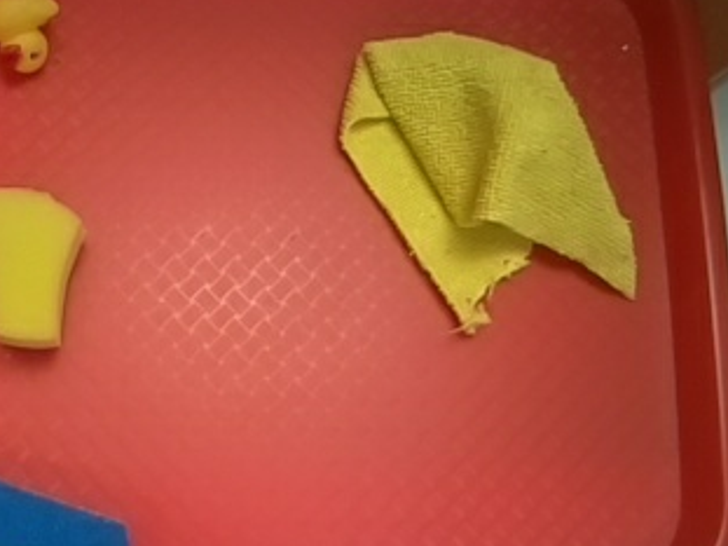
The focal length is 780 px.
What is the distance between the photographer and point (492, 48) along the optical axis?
324 mm

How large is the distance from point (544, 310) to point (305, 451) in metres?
0.11

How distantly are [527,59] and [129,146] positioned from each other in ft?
0.51

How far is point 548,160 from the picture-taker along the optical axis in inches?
12.50

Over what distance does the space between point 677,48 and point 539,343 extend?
0.15 metres

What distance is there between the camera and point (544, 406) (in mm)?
326

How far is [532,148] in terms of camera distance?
31.3cm

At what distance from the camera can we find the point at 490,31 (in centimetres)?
36.7

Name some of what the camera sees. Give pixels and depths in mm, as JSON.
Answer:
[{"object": "duck", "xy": [17, 24], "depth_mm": 295}]

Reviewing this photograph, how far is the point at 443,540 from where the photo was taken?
30.1 cm

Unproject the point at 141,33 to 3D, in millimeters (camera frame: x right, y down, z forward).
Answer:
(-91, -101, 325)

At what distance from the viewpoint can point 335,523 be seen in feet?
0.96

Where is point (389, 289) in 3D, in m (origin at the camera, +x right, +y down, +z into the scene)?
(0.011, 0.006, 0.322)

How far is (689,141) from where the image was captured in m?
0.37

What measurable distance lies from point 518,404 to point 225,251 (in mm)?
131
